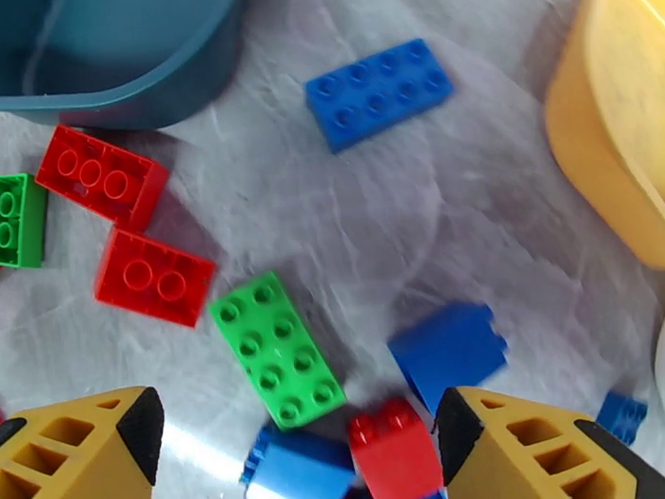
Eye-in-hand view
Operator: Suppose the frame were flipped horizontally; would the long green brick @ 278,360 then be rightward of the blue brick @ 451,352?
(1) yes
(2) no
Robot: 1
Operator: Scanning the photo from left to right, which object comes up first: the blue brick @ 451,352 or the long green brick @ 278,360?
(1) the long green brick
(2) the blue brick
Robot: 1
